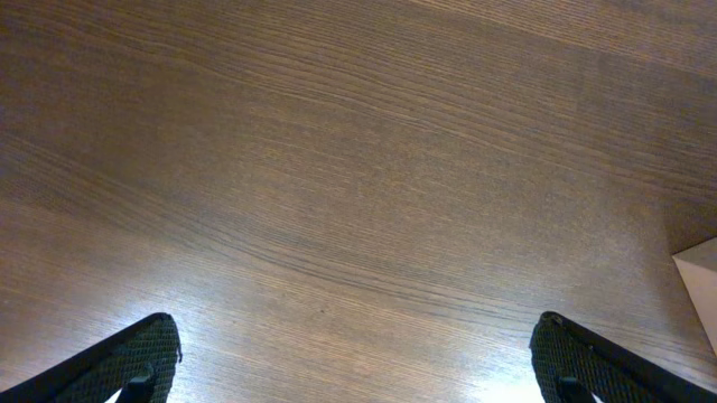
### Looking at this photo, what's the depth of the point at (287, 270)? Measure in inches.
14.2 in

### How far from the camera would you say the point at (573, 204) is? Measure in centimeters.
33.5 cm

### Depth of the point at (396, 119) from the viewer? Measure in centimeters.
33.5 cm

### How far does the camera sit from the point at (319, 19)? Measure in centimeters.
32.7 cm

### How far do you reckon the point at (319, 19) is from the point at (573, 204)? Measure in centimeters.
28.7 cm

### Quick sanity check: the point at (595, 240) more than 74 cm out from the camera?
no

